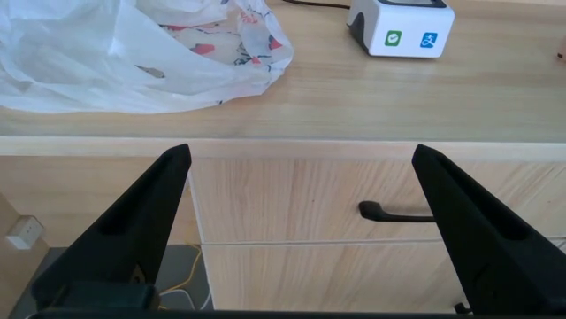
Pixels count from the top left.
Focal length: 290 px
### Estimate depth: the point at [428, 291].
The depth is 44.3 centimeters.

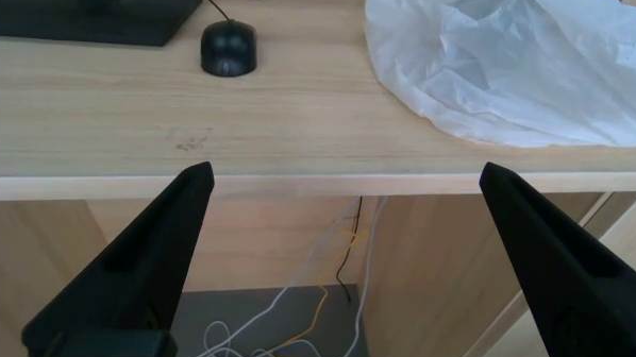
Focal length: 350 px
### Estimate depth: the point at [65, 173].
The depth is 21.0 centimeters.

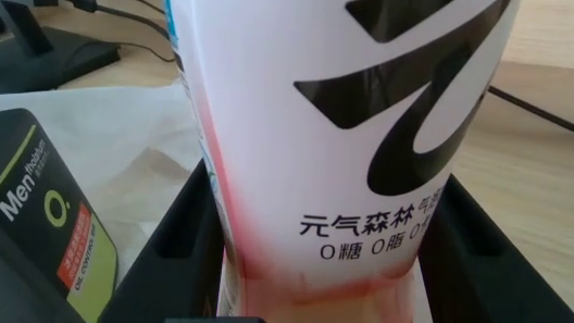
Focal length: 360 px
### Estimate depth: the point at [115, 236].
The depth is 21.0 centimeters.

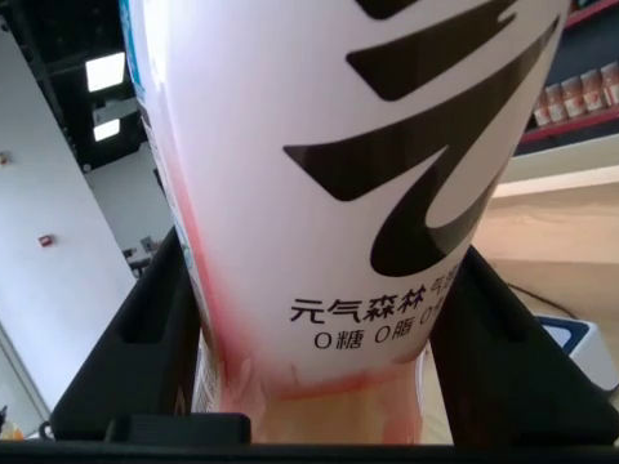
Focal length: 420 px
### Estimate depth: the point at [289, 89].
The depth is 4.9 centimeters.

